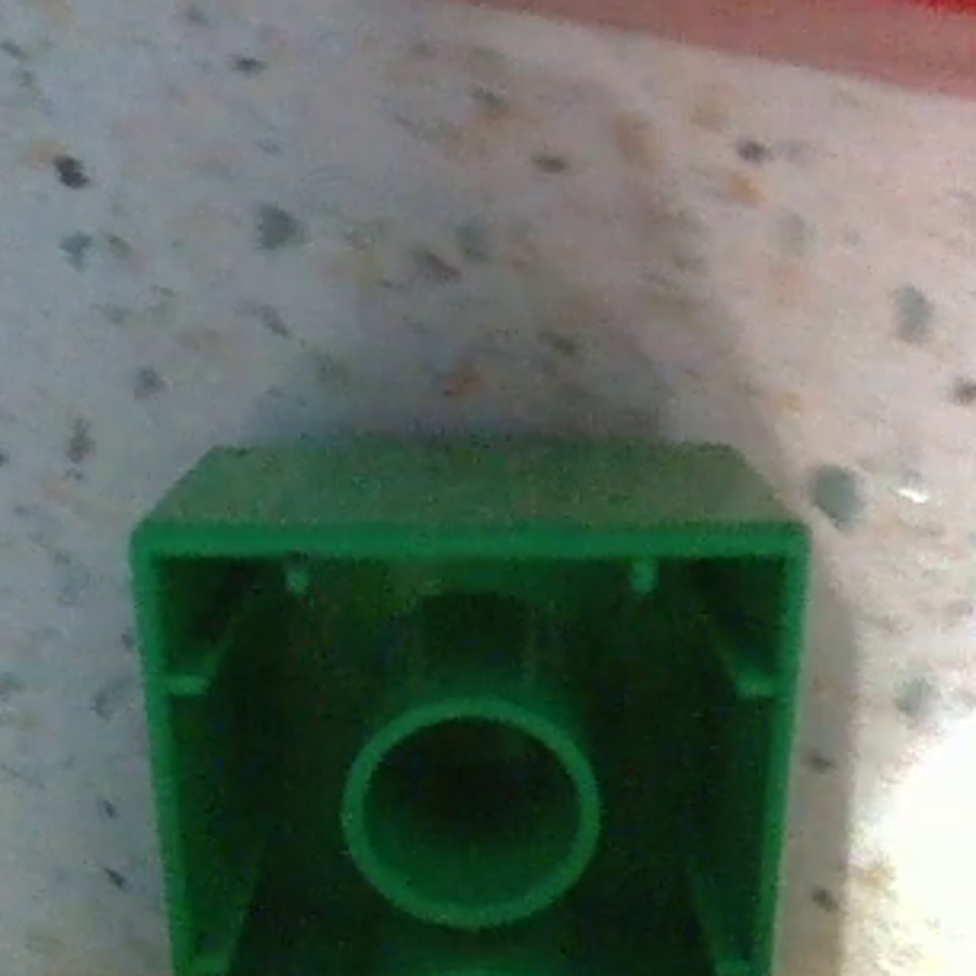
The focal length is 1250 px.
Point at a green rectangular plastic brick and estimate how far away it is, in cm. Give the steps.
Location: (472, 689)
Opposite edges: (171, 902), (772, 902)
Size in the image = 772 - 171 = 601 px
Physical size ~ 3.2 cm
Distance = focal length * physical size / size in the image = 1250 * 3.2 / 601 = 6.7 cm
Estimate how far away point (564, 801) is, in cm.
7.1
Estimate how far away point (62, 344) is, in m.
0.08
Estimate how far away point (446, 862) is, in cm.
7.1
